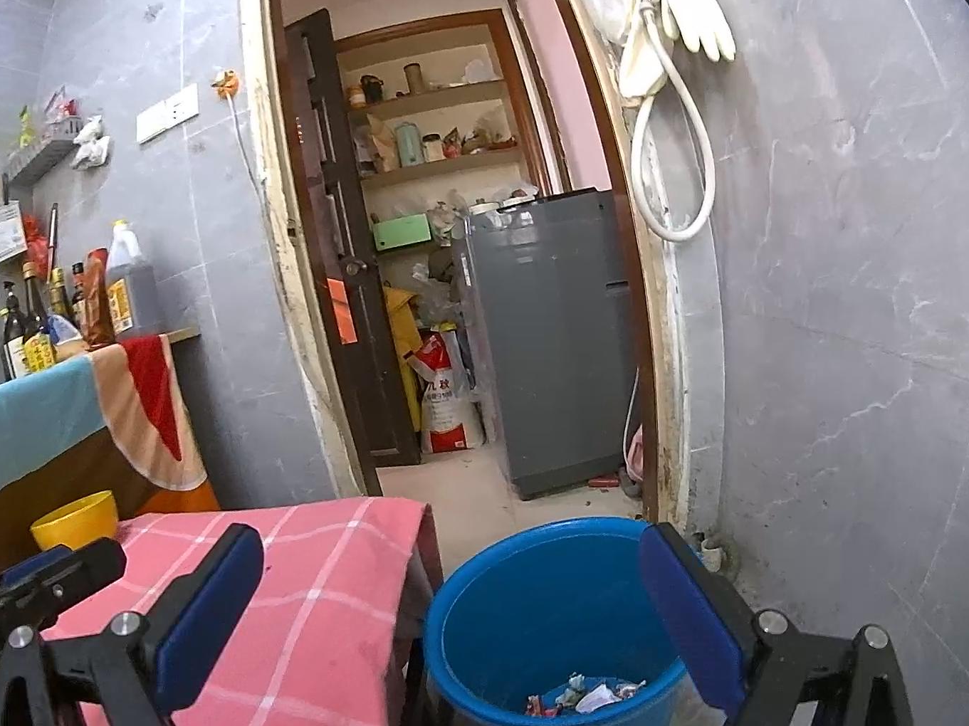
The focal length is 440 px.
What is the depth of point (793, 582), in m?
0.56
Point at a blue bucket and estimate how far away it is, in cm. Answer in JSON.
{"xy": [553, 603], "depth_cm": 48.3}
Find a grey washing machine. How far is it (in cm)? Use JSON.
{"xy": [542, 281], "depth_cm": 112.0}
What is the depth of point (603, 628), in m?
0.48
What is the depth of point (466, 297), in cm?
135.0
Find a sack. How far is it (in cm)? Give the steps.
Location: (451, 425)
Edges: (435, 332), (454, 449)
Apparent size = √((454 - 435)² + (449 - 332)²) = 119 px
Actual size ≈ 48.1 cm
Depth = focal length × actual size / apparent size = 440 × 48.1 / 119 = 177.8 cm
